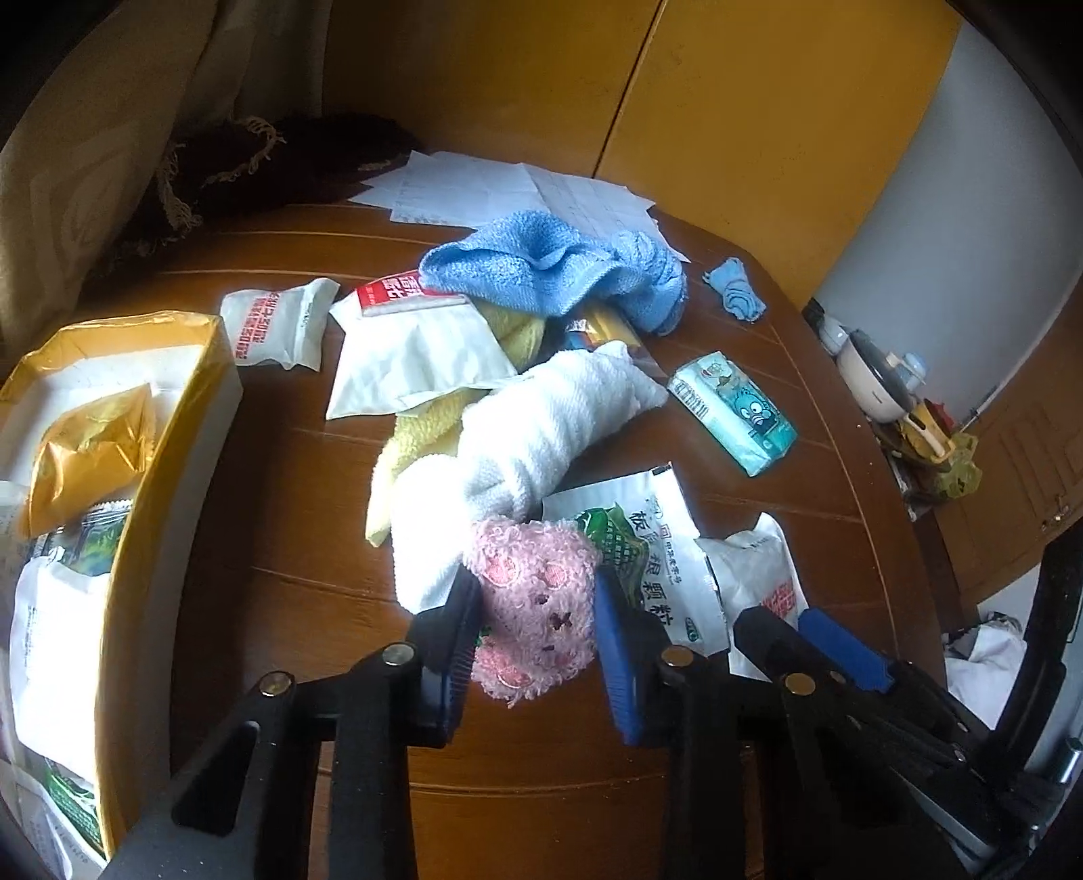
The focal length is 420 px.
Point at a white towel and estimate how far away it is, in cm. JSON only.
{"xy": [524, 435], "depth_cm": 14.2}
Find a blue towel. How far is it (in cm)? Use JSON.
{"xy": [524, 260], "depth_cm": 18.4}
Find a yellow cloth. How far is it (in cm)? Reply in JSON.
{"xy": [430, 432], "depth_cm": 14.9}
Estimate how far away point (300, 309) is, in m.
0.190
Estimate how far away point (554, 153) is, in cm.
44.4
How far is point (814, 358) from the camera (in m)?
0.367
